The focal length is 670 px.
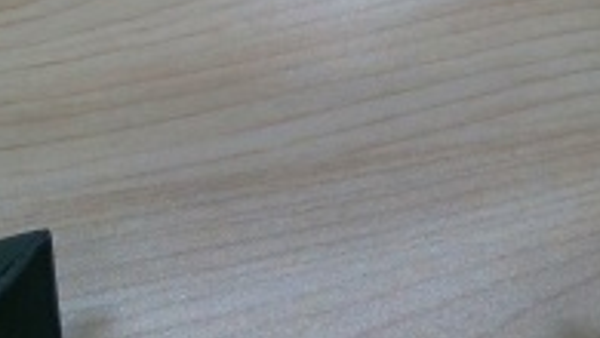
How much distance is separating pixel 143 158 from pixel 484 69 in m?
0.067

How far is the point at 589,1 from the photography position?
0.468 feet

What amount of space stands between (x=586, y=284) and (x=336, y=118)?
5.1 centimetres

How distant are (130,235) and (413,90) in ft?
0.193

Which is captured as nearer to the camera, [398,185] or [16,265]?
[16,265]

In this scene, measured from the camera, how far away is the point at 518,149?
0.122 metres

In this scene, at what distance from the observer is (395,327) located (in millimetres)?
103

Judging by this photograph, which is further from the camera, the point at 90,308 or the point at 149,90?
the point at 149,90

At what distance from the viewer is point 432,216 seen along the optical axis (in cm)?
11.4

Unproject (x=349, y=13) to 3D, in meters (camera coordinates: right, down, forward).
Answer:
(0.010, -0.031, 0.138)

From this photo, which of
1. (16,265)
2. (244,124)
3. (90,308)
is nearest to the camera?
(16,265)

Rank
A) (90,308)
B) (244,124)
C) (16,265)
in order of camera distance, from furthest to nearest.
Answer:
(244,124) > (90,308) > (16,265)

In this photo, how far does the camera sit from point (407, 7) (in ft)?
0.459

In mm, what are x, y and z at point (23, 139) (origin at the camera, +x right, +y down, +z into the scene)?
(-50, -5, 120)

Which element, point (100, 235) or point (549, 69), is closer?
point (100, 235)

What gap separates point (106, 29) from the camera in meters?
0.134

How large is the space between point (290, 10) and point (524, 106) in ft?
0.162

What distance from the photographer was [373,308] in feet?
0.344

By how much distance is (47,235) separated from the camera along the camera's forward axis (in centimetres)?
8.4

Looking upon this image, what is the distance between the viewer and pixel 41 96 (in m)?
0.125

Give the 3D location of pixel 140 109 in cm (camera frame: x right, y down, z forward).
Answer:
(-3.0, -1.1, 12.4)

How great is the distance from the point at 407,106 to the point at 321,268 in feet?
0.123
